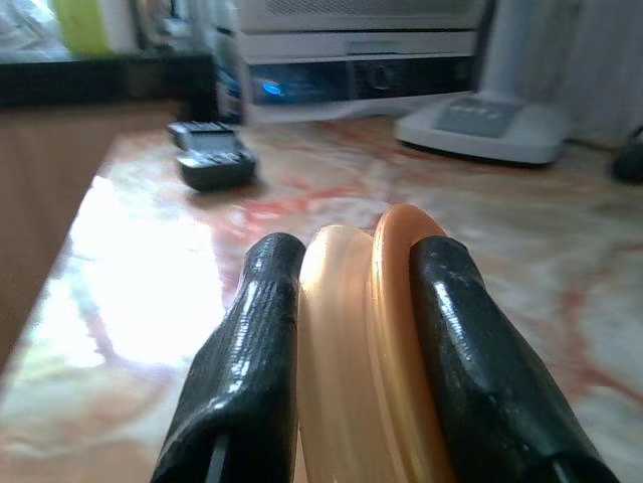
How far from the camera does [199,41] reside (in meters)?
0.899

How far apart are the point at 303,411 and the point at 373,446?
0.015 m

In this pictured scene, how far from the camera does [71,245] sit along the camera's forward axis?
0.351 metres

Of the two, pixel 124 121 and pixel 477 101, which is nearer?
pixel 477 101

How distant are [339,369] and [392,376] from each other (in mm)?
12

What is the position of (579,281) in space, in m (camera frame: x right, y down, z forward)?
(0.199, 0.030, 0.306)

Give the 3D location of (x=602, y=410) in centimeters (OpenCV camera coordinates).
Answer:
(14.6, 8.7, 20.5)

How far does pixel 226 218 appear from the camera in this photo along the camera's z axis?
39.6cm

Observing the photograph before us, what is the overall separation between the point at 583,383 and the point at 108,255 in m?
0.351

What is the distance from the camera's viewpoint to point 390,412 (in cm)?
7.0

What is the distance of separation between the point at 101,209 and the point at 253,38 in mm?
504

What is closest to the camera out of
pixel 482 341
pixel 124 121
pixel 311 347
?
pixel 482 341

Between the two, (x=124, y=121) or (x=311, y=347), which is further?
(x=124, y=121)

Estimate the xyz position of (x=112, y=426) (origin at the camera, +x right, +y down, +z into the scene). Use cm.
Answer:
(-10.3, 9.0, 19.7)

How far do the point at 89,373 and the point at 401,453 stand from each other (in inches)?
8.54

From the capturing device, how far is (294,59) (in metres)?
0.784

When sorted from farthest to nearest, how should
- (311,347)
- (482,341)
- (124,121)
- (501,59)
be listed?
(124,121)
(501,59)
(311,347)
(482,341)

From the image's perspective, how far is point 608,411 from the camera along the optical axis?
0.204 metres

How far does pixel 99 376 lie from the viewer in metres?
0.223

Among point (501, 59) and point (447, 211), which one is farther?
point (501, 59)

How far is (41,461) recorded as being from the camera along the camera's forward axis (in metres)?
0.181

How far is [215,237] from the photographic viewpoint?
0.362m

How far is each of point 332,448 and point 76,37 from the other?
1041 mm
